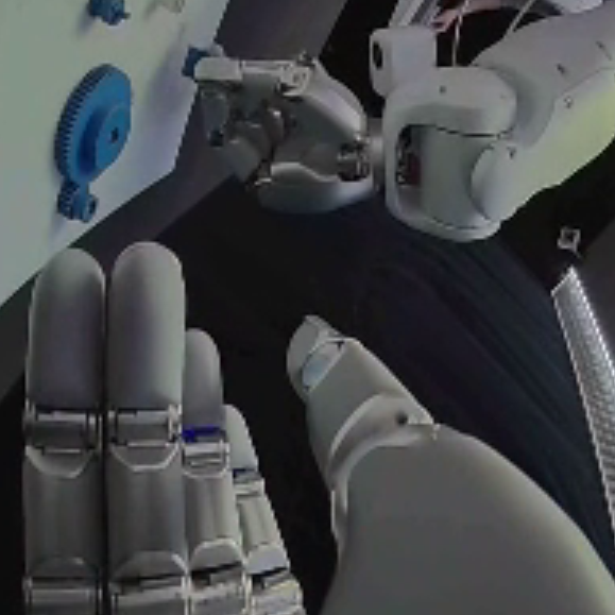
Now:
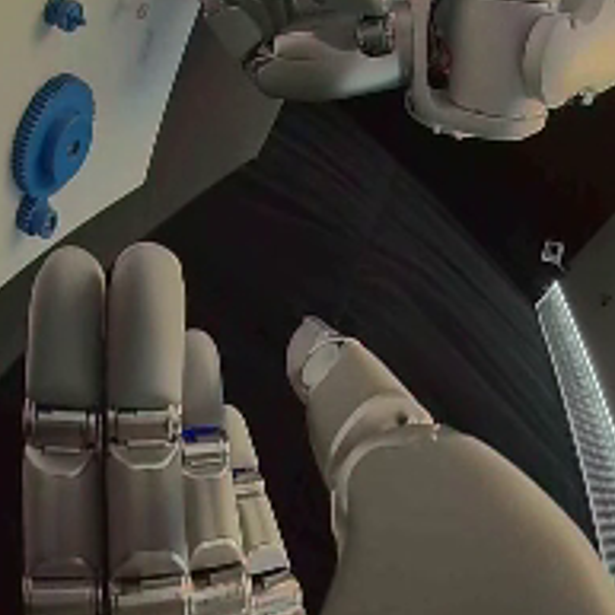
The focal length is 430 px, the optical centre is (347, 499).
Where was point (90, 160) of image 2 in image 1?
[128, 148]
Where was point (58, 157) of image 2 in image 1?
[100, 145]
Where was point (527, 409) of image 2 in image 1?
[543, 395]
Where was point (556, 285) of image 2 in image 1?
[572, 271]
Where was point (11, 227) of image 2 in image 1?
[53, 211]
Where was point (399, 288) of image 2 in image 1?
[416, 274]
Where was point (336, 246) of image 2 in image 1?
[353, 233]
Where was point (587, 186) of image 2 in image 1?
[604, 172]
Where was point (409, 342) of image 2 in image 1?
[426, 328]
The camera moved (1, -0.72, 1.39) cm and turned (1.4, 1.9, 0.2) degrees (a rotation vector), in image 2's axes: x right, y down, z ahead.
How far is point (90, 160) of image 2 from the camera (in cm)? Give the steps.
Match in image 1: (128, 148)
Lens distortion: too large to triangulate
Depth ≈ 23.5 cm
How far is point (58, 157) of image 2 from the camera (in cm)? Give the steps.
Match in image 1: (100, 145)
Lens distortion: too large to triangulate
Depth ≈ 17.7 cm
